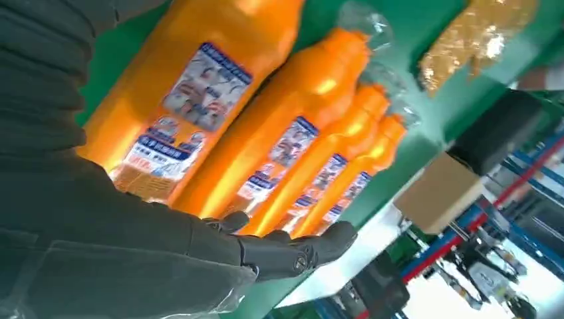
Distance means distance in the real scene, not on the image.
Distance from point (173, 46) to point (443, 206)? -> 32.3 inches
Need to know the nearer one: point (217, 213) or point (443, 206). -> point (217, 213)
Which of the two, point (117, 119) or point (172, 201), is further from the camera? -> point (172, 201)
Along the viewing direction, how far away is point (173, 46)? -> 7.1 inches
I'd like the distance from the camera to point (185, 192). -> 11.3 inches
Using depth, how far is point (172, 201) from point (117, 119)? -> 3.2 inches
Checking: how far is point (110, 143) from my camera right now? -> 7.6 inches
